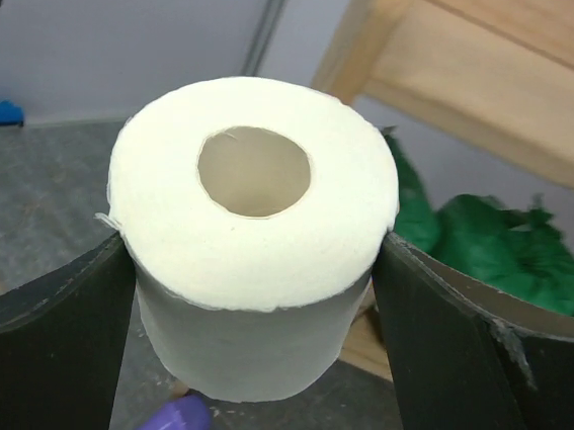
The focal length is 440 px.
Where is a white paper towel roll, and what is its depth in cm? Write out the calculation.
Location: (251, 184)
Edge pixels: (174, 375), (295, 85)
Size in the image = √((295 − 174)² + (375 − 85)²) = 314 px
True size ≈ 11.5 cm
Depth = focal length × true size ÷ size in the image = 440 × 11.5 ÷ 314 = 16.1 cm
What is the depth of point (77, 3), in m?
0.68
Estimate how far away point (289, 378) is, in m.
0.15
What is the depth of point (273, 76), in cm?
93.2
